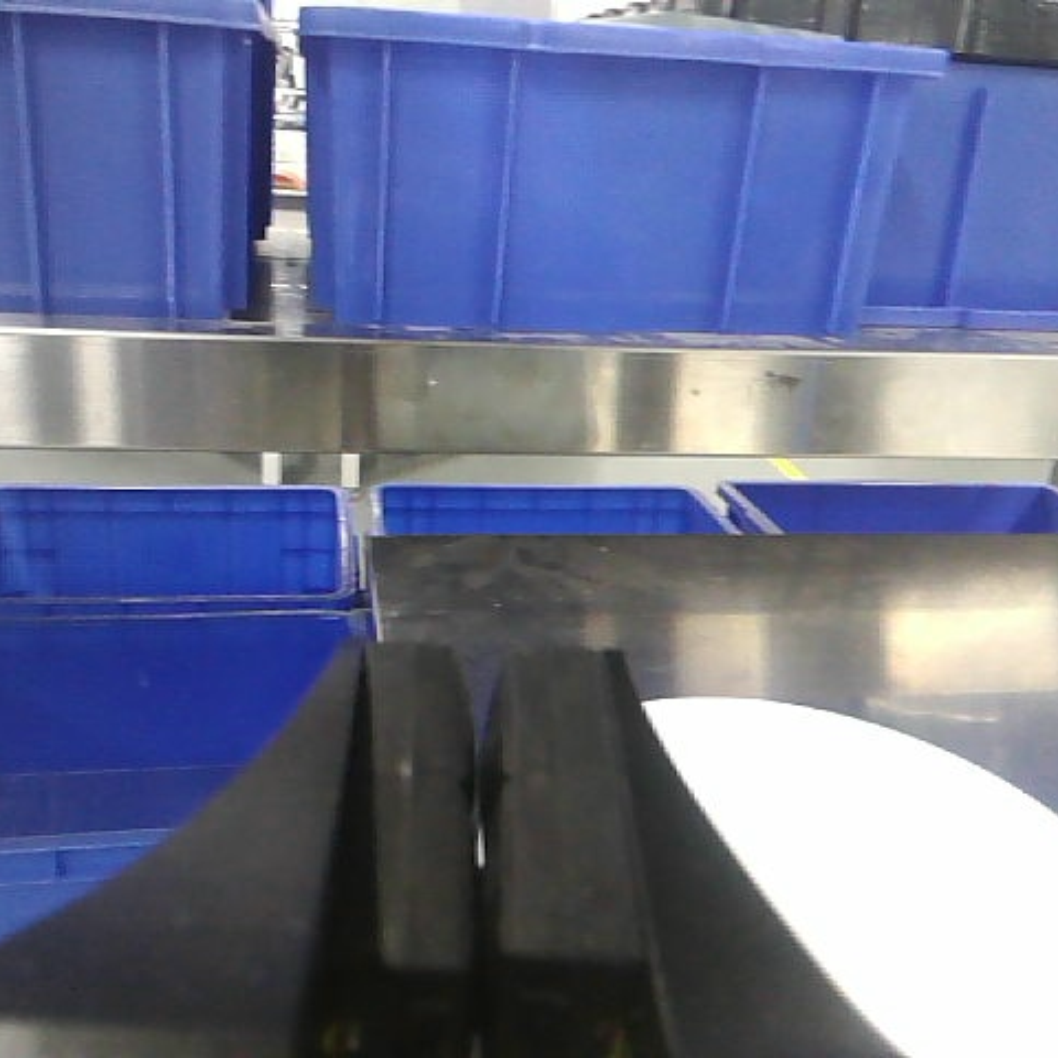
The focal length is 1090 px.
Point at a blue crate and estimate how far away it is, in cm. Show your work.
Position in the image: (521, 175)
Opposite edges: (309, 164), (884, 190)
Span in the image = sqrt((884 - 309)**2 + (190 - 164)**2) = 576 px
True span ~ 32.7 cm
Distance = focal length * true span / span in the image = 1090 * 32.7 / 576 = 61.9 cm
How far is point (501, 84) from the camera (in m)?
0.574
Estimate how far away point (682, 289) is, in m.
0.634
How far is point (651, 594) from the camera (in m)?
0.522
